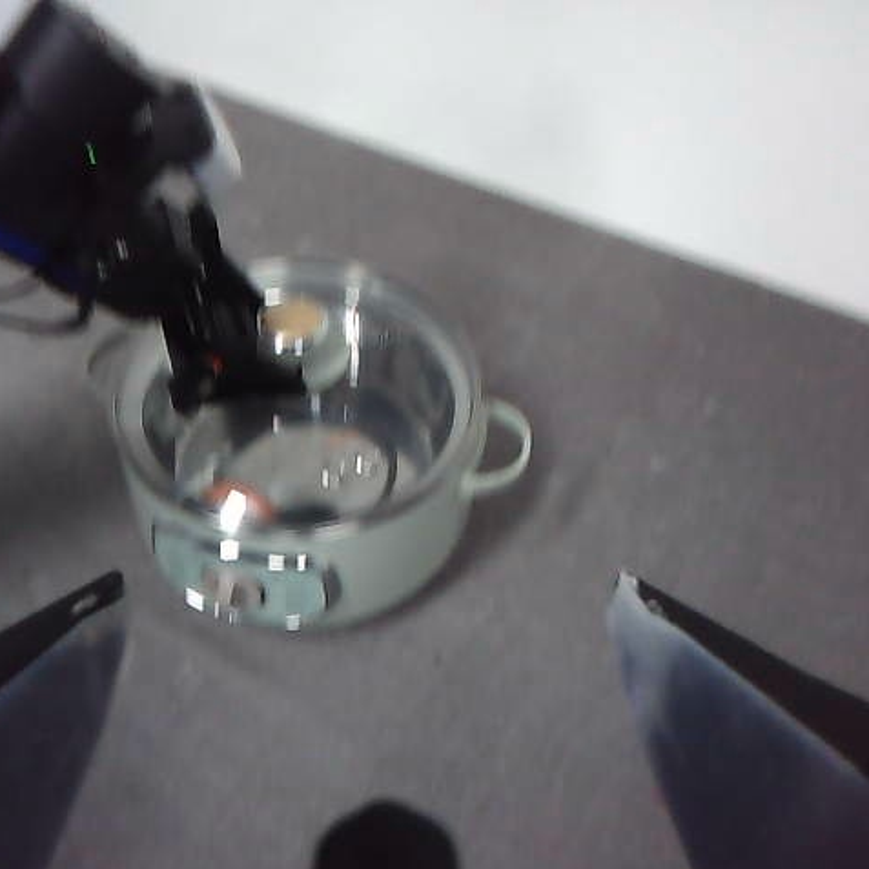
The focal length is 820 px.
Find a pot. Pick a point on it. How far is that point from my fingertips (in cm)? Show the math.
Where the fingertips would meet: pixel (372, 593), depth ≈ 13.4 cm
Pot: pixel (246, 523), depth ≈ 46.5 cm
Forward = object depth − fingertip depth = 46.5 − 13.4 = 33.1 cm
Right of the fingertips ≈ -7.2 cm
Down from the fingertips ≈ 2.5 cm
Straight-line distance = √(forward² + right² + down²) = √(33.1² + (-7.2)² + 2.5²) = 34.0 cm
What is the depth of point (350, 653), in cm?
56.2
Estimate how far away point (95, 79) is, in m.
0.36
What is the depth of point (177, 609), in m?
0.58
